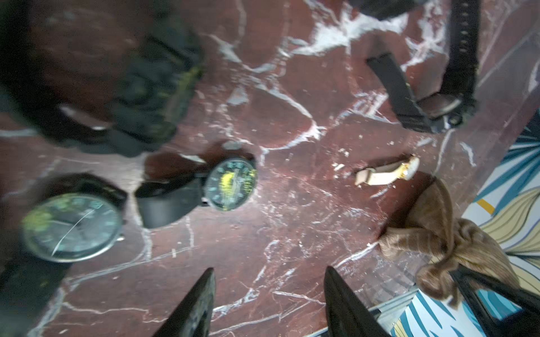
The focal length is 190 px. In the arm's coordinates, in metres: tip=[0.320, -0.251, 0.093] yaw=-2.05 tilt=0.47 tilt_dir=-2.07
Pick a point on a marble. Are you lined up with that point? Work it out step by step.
Marble: at (291, 96)
Where the gripper would land: (233, 204)
Error right in the image ≈ 0.055 m
Error up in the image ≈ 0.068 m
Image right, in the arm's axes = (cos(yaw), sin(yaw)) = (cos(-2.05), sin(-2.05)) = (-0.461, -0.887)
Image up, in the arm's axes = (-sin(yaw), cos(yaw)) = (0.887, -0.461)
Move = error right × image right + error up × image up = 0.055 × (-0.461, -0.887) + 0.068 × (0.887, -0.461) = (0.035, -0.080) m
Goal = tip + move = (0.320, -0.251) + (0.035, -0.080) = (0.355, -0.331) m
Distance to move = √(0.035² + (-0.080)²) = 0.087 m
Lined up (within 0.02 m)? 0.087 ≥ 0.02, so no
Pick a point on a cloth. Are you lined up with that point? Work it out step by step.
Cloth: at (450, 239)
Where the gripper would land: (233, 204)
Error right in the image ≈ 0.241 m
Error up in the image ≈ -0.089 m
Image right, in the arm's axes = (cos(yaw), sin(yaw)) = (cos(-2.05), sin(-2.05)) = (-0.461, -0.887)
Image up, in the arm's axes = (-sin(yaw), cos(yaw)) = (0.887, -0.461)
Move = error right × image right + error up × image up = 0.241 × (-0.461, -0.887) + (-0.089) × (0.887, -0.461) = (-0.190, -0.173) m
Goal = tip + move = (0.320, -0.251) + (-0.190, -0.173) = (0.130, -0.424) m
Distance to move = √((-0.190)² + (-0.173)²) = 0.257 m
Lined up (within 0.02 m)? 0.257 ≥ 0.02, so no
